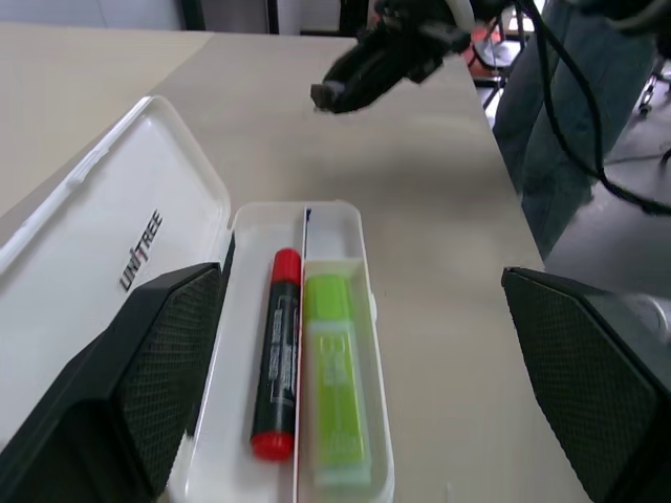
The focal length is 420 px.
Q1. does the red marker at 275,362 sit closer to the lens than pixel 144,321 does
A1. No.

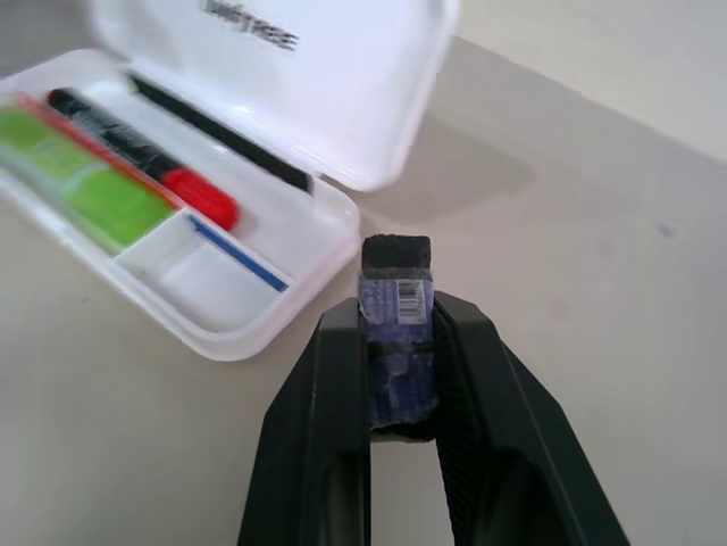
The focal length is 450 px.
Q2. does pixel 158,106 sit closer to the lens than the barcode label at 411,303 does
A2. No.

